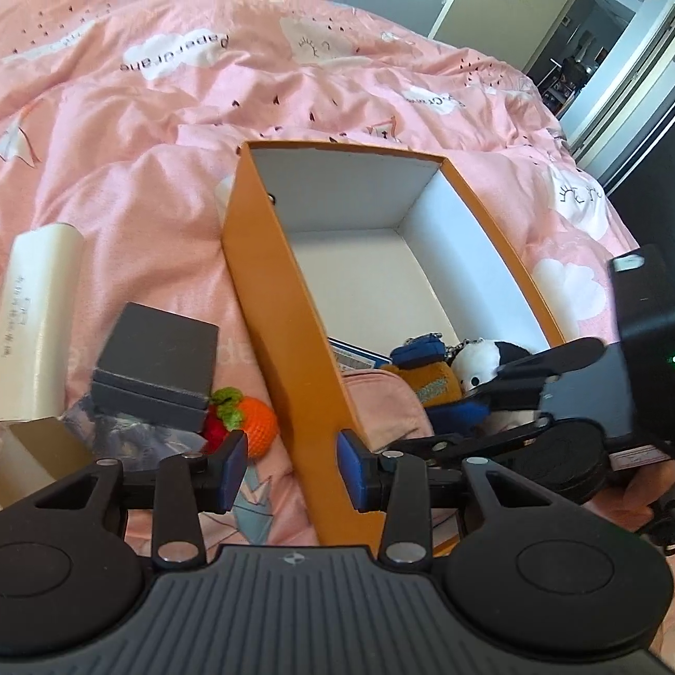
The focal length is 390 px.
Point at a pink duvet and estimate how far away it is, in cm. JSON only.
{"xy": [105, 118], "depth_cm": 34.4}
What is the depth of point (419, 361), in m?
0.291
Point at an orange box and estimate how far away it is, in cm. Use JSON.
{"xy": [365, 247], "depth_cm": 40.7}
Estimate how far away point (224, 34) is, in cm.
44.5
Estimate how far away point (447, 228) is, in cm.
36.7
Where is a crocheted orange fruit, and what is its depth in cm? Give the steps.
Position in the image: (238, 411)
Edges: (223, 388), (270, 445)
Apparent span = √((270 - 223)² + (445 - 388)²) = 74 px
True span ≈ 5.0 cm
Distance = focal length × true span / apparent span = 390 × 5.0 / 74 = 26.4 cm
